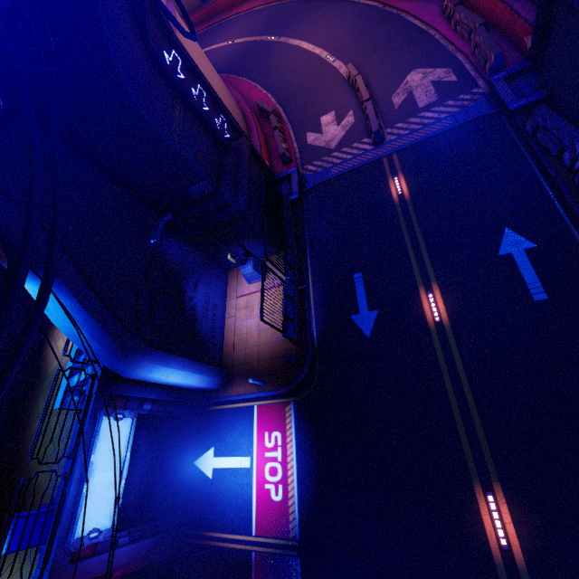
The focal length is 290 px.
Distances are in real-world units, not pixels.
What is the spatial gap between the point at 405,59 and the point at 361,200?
9936 mm

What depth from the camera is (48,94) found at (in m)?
6.17

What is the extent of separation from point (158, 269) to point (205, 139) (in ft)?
18.5

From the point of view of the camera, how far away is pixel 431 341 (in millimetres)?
10227

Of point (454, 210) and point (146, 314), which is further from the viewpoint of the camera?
point (454, 210)

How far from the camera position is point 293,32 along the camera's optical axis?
24.9 m

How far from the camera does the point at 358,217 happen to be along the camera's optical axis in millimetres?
13852

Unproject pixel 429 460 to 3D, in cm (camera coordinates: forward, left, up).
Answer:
(892, -431, -528)

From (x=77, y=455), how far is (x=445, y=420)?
38.5 feet

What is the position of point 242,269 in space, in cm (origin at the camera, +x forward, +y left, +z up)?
(1434, 235, 101)

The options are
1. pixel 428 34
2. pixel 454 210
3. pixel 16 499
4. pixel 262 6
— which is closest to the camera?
pixel 16 499

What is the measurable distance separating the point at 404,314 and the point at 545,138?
27.1 ft

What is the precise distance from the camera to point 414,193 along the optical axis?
12961 mm

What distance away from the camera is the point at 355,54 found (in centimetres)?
1934

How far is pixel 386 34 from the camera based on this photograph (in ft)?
61.1

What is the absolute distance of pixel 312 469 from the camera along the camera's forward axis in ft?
34.0

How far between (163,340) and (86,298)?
3.25 metres

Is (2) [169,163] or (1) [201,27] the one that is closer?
(2) [169,163]

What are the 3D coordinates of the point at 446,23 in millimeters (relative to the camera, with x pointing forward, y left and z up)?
(16219, -8794, 14876)

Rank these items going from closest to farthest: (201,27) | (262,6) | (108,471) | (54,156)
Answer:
(54,156)
(108,471)
(262,6)
(201,27)

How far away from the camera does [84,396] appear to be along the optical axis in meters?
10.4

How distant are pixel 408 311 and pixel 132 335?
9902 mm

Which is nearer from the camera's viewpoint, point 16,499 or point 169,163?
point 16,499
